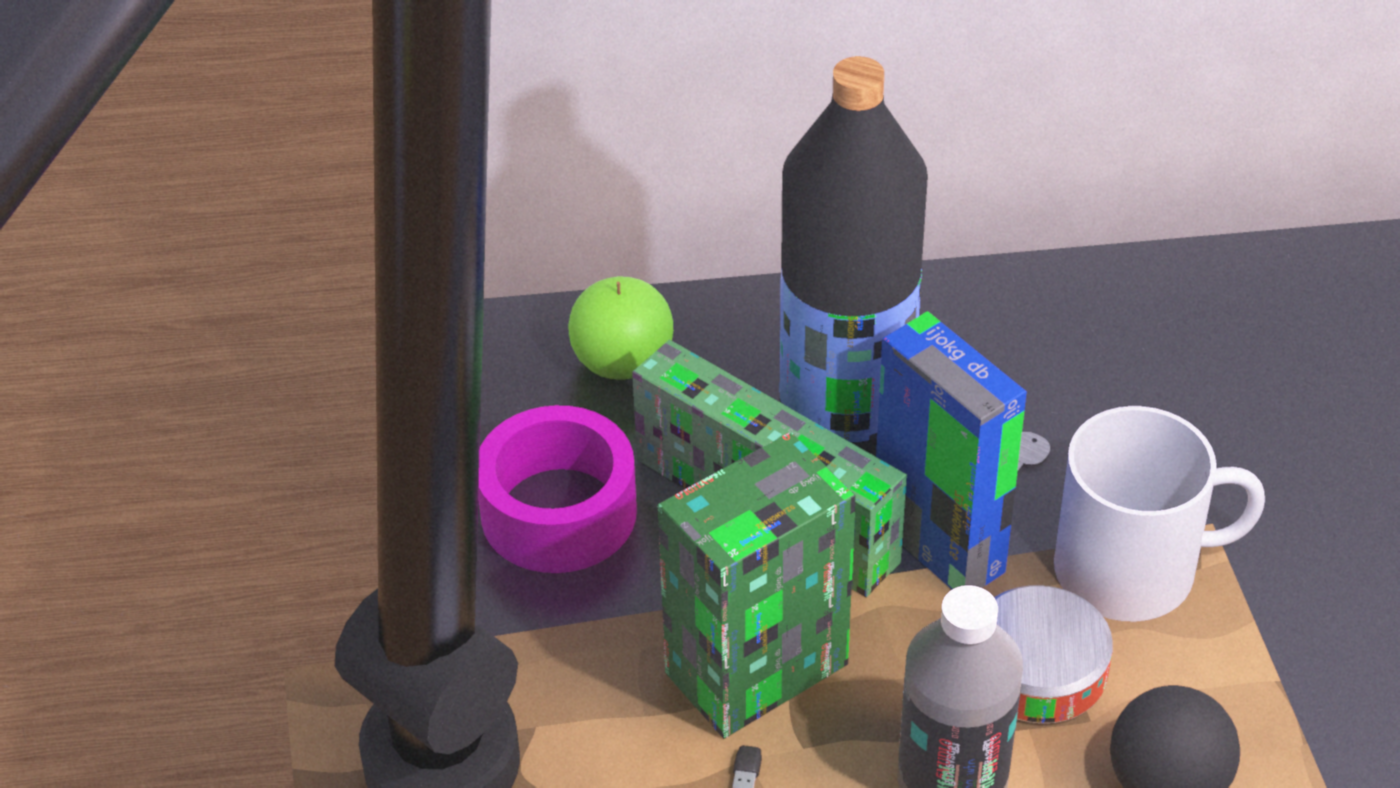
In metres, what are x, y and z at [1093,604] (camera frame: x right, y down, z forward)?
(0.246, 0.132, 1.537)

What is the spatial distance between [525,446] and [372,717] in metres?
0.234

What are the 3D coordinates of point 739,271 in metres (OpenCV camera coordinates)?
(0.033, -0.101, 2.034)

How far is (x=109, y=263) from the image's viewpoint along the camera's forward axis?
105.86 inches

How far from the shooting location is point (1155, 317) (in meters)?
1.722

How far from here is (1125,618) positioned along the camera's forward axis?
153.6 centimetres

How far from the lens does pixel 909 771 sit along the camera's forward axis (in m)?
1.425

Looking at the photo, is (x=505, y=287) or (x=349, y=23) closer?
(x=505, y=287)

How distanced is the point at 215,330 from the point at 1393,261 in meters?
1.327

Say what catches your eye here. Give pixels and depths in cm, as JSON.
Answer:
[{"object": "can", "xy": [1056, 651], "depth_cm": 147.9}]

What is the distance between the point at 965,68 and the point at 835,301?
0.462m

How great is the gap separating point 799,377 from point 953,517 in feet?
0.457

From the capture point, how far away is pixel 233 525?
2428mm

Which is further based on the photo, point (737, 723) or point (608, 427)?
point (608, 427)

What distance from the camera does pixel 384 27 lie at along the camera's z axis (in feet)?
3.610

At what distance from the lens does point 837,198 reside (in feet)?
4.754

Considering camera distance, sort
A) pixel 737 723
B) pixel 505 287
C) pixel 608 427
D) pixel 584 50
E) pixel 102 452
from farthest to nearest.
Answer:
pixel 102 452
pixel 505 287
pixel 584 50
pixel 608 427
pixel 737 723

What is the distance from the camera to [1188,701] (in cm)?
140.5
